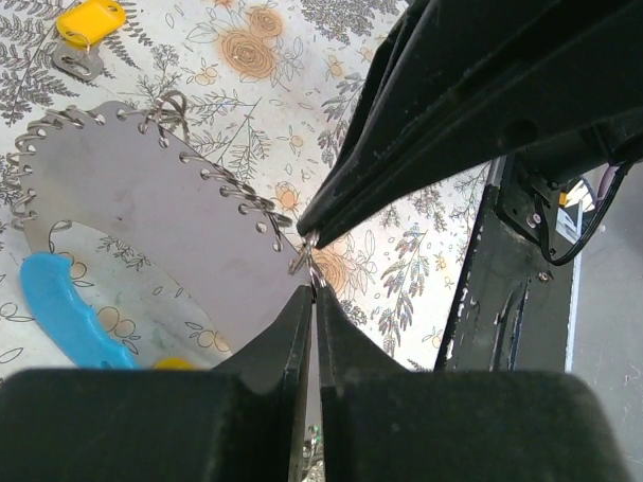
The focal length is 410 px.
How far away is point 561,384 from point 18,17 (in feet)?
1.032

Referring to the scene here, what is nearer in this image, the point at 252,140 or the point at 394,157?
the point at 394,157

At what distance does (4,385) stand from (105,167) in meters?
0.139

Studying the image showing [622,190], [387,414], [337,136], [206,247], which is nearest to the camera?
[387,414]

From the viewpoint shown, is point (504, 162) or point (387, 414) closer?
point (387, 414)

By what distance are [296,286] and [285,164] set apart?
0.153 metres

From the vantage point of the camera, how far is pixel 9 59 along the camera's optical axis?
226 millimetres

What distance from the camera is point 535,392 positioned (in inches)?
1.32

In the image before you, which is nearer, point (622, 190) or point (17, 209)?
point (17, 209)

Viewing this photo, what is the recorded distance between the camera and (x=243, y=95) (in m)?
0.292

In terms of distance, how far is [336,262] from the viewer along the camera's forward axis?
281mm

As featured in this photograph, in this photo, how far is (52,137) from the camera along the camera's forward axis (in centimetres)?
15.6

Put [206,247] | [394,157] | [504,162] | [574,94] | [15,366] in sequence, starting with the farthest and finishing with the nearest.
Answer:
[504,162] > [15,366] > [206,247] > [394,157] > [574,94]

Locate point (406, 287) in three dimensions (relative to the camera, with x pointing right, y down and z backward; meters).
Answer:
(0.062, 0.034, -0.302)

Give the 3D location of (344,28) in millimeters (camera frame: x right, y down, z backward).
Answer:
(21, -192, -370)

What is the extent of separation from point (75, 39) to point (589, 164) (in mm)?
423

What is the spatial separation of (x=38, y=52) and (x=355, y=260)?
0.229 meters

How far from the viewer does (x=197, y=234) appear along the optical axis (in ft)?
0.511

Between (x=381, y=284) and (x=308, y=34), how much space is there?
0.713 ft

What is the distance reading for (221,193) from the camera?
152mm

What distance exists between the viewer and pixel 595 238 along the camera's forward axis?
443mm

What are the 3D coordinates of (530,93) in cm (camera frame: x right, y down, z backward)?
(4.5, -3.2, -8.8)

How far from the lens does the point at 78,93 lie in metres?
0.238
